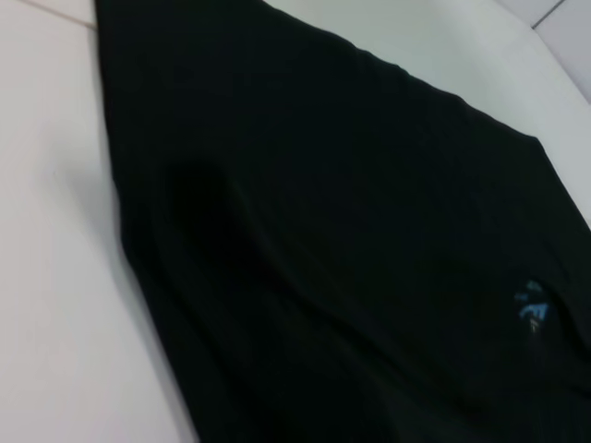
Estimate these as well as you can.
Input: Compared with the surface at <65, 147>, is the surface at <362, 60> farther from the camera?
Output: Yes.
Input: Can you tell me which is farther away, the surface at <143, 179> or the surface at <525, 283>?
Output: The surface at <525, 283>.
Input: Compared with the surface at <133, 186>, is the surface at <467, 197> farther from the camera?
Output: Yes.
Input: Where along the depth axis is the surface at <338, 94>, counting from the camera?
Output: 42.4 cm.
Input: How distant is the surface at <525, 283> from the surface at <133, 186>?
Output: 30.3 cm.
